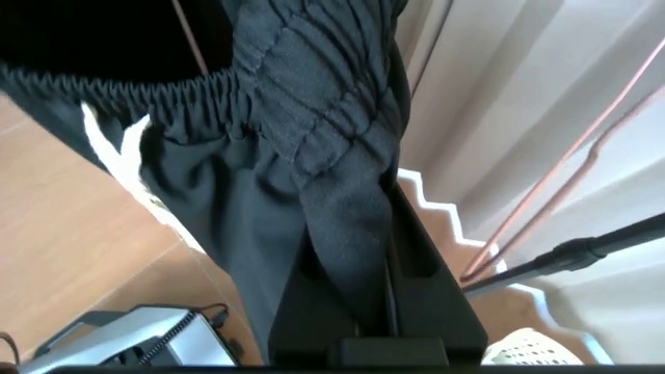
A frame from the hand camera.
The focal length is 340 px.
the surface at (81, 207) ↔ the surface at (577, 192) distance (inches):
60.9
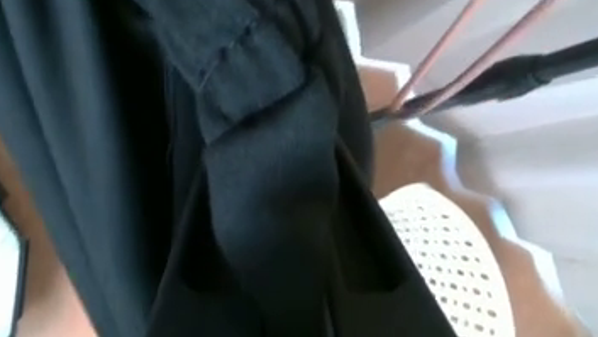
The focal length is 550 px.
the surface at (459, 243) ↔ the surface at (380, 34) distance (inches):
20.1
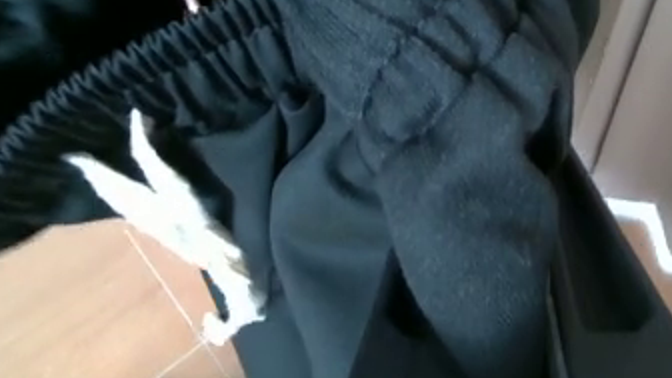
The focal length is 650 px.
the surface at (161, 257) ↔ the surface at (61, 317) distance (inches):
8.0
